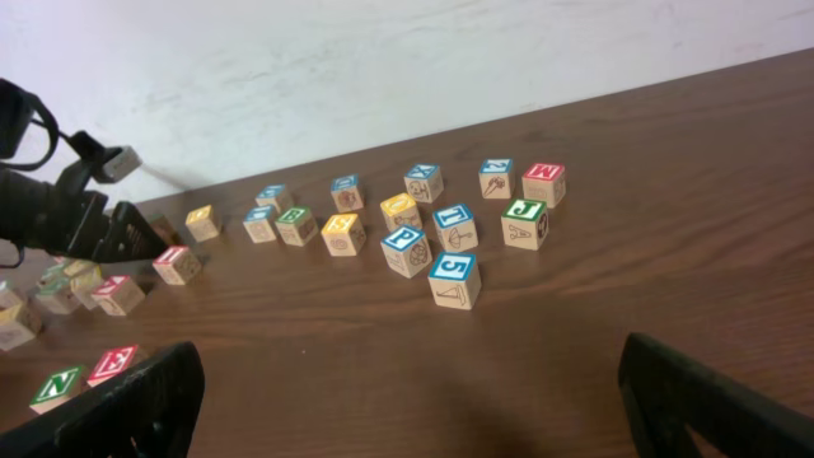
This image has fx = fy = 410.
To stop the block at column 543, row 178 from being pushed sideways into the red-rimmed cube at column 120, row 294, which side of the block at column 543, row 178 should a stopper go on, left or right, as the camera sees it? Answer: left
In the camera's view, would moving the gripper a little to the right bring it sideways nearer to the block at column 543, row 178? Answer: yes
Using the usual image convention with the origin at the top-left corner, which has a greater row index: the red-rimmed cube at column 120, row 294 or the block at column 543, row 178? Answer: the red-rimmed cube
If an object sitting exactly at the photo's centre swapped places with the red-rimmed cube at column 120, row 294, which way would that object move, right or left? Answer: left
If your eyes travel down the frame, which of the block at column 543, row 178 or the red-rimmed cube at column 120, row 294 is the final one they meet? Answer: the red-rimmed cube
